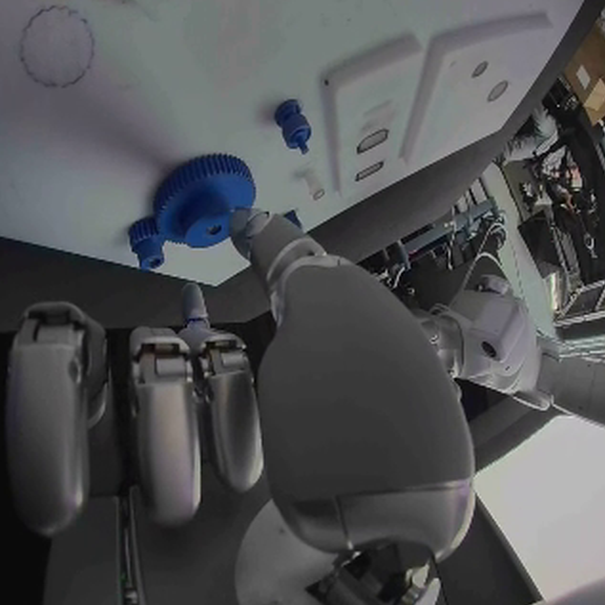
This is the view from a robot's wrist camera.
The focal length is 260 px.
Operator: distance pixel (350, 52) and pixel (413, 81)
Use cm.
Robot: 5.4 centimetres.
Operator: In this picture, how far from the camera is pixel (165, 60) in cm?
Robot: 6.2 centimetres.
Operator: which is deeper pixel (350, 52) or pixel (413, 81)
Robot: Pixel (413, 81).
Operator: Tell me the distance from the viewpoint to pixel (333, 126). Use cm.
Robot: 13.2 centimetres.
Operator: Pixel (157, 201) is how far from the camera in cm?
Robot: 11.5 centimetres.
